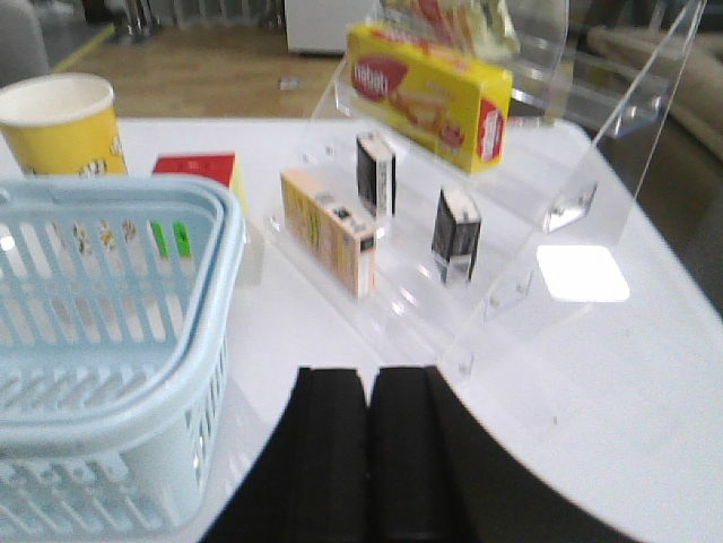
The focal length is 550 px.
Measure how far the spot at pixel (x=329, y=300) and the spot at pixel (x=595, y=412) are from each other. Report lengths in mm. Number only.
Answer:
271
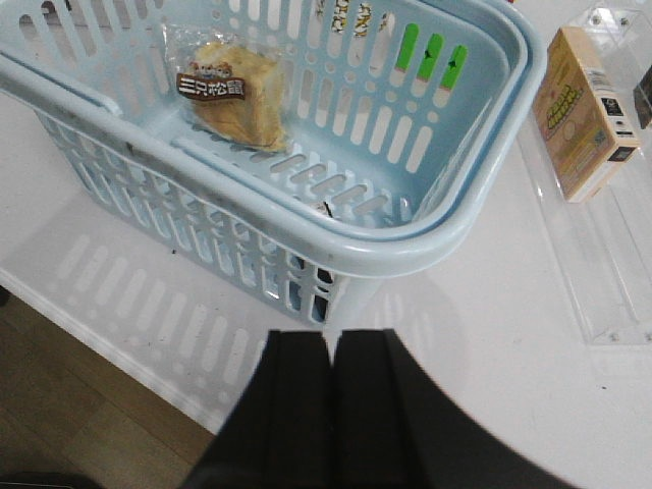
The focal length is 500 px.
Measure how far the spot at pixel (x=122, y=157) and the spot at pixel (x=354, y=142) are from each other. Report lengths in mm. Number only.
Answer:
252
